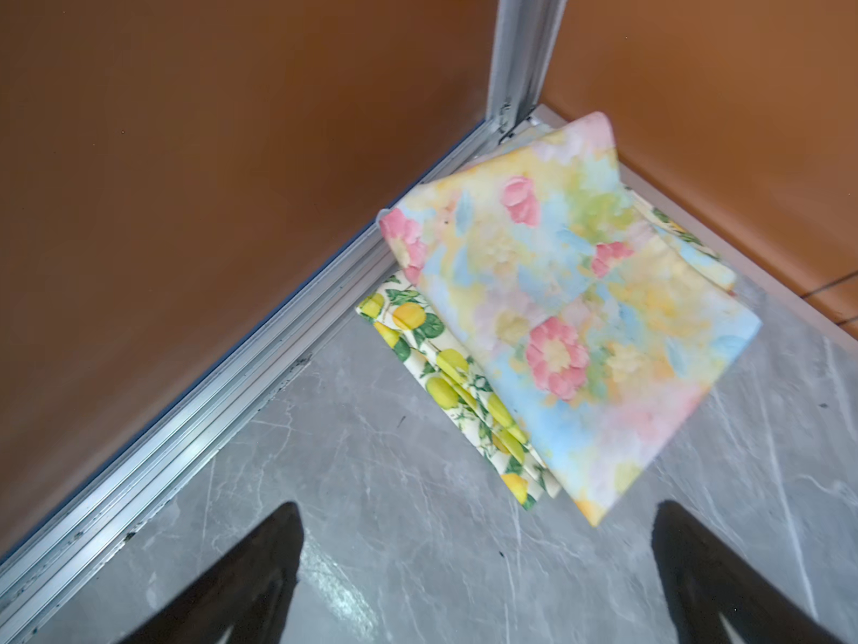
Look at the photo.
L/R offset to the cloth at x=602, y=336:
right: 8 cm
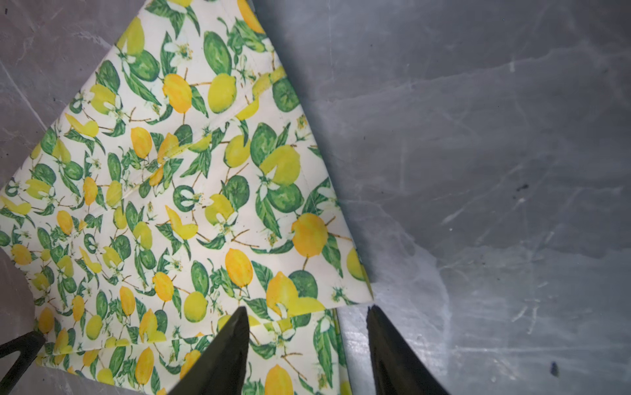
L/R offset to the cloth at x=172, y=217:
left: 11 cm
